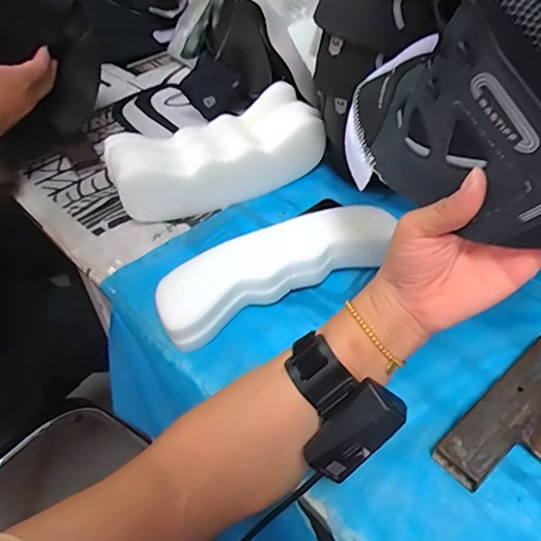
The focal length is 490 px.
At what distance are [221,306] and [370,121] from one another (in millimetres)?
217

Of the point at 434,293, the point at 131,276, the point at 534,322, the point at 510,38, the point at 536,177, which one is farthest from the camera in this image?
the point at 131,276

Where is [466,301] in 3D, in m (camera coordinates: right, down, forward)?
(0.128, 0.020, 0.318)

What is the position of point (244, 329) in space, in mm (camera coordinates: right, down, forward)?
(-27, 60, 494)

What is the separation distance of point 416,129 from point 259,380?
210mm

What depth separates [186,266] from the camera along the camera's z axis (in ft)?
1.642

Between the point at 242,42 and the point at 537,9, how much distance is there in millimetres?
567

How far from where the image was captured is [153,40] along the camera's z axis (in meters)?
1.063

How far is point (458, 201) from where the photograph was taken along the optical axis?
0.914ft

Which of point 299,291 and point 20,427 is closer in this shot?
point 299,291

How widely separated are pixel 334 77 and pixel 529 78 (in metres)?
0.341

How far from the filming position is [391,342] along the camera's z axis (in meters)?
0.343

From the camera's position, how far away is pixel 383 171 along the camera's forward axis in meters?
0.367

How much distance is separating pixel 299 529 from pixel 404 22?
0.463m

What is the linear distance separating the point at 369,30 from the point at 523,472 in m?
0.426

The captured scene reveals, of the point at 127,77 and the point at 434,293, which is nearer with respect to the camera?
the point at 434,293

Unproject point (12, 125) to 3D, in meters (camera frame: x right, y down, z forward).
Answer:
(-0.342, -0.192, 0.649)

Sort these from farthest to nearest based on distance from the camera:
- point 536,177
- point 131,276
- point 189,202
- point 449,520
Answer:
point 189,202 > point 131,276 > point 449,520 > point 536,177

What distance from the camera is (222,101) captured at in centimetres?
77.6

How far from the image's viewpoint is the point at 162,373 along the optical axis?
1.640 ft

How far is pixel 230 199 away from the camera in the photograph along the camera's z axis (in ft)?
2.189

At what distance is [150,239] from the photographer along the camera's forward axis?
0.606m

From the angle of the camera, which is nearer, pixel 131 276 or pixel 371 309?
pixel 371 309
